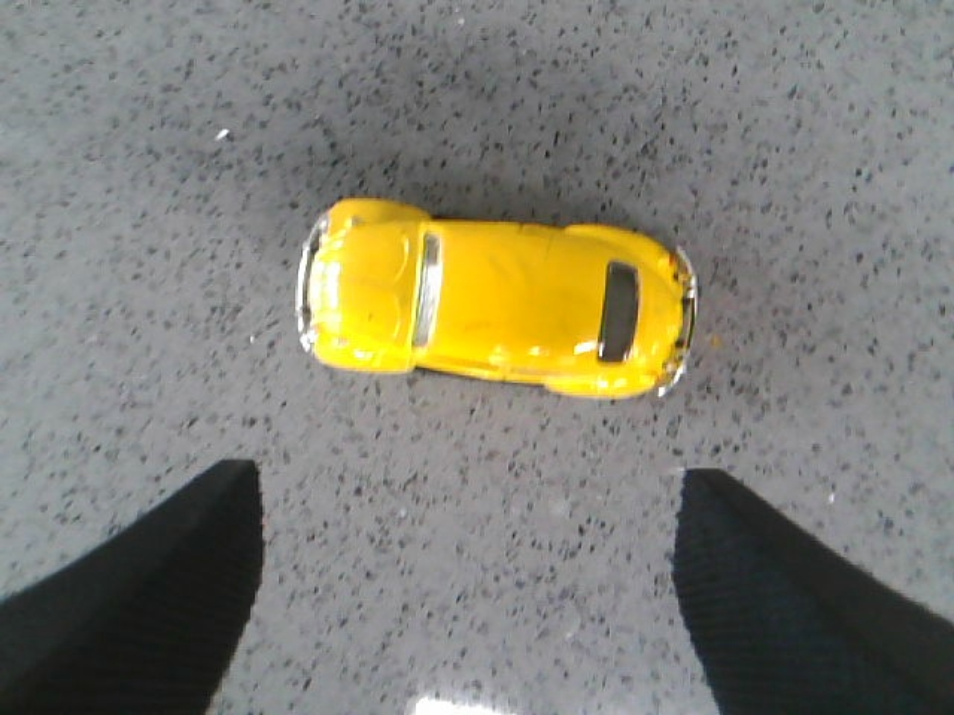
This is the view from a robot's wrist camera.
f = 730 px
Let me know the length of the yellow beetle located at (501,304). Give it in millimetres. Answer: 110
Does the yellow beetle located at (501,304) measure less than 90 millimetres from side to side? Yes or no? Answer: Yes
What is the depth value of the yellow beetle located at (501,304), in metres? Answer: 0.183
